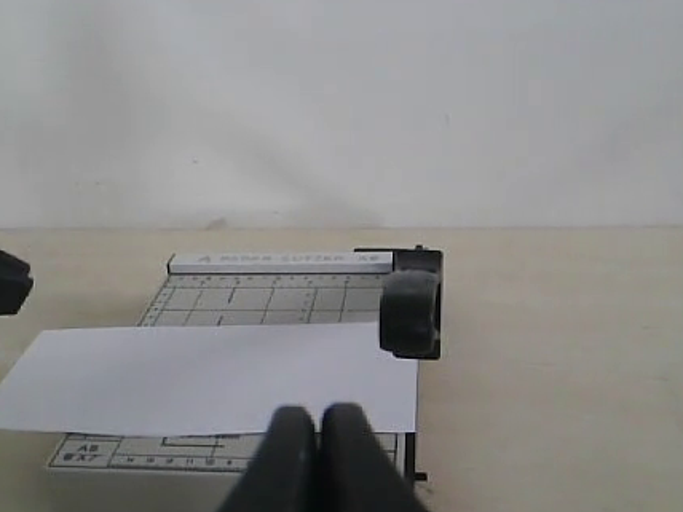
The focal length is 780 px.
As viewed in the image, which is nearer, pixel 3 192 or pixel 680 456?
pixel 680 456

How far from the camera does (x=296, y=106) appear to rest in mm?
673

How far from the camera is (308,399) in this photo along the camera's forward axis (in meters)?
0.426

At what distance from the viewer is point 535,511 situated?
1.301ft

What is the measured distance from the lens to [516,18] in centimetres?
61.6

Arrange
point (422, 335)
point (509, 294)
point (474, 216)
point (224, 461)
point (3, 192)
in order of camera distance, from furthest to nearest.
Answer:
point (3, 192), point (474, 216), point (509, 294), point (224, 461), point (422, 335)

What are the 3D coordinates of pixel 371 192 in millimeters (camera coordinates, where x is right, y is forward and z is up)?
(26, 702, 57)

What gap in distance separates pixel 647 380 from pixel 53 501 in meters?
0.347

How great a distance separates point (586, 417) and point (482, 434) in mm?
62

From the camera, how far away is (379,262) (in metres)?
0.553

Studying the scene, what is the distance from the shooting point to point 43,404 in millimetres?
436

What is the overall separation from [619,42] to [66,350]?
464mm

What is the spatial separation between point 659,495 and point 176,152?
48.4cm

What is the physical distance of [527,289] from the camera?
597 mm

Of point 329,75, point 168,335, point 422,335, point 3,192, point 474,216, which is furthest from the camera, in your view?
point 3,192

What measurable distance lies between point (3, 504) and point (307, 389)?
0.175 meters

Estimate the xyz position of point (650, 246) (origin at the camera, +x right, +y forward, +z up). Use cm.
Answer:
(25.0, 64.9, 0.8)

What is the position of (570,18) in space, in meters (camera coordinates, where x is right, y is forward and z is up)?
(0.176, 0.611, 0.183)

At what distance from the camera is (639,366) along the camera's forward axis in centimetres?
50.1

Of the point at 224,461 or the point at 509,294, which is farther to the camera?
the point at 509,294

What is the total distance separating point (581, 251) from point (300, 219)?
24.7 cm

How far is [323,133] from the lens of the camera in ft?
2.235

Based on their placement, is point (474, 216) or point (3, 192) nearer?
point (474, 216)
